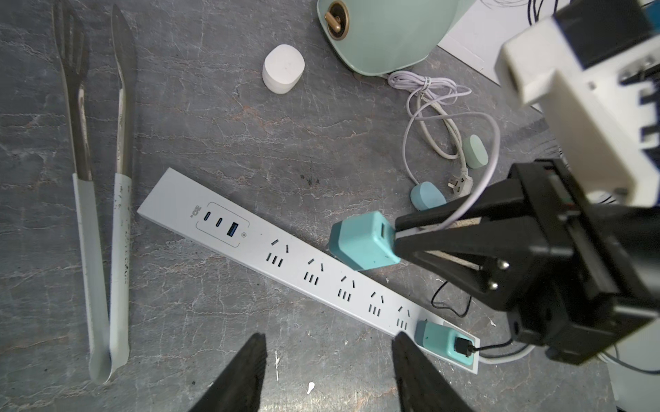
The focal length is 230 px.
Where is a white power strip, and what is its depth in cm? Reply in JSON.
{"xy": [179, 205], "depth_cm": 19.9}
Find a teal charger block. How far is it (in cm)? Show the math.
Pixel: (361, 243)
Edges: (329, 249), (394, 235)
Size in the image = sqrt((394 - 329)^2 + (249 - 235)^2) = 66 px
Physical size: about 5.2 cm
Distance from the camera = focal length * physical size / size in the image = 230 * 5.2 / 66 = 18.1 cm
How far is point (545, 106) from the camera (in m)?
0.120
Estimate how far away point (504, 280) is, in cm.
13.7
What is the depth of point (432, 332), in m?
0.259
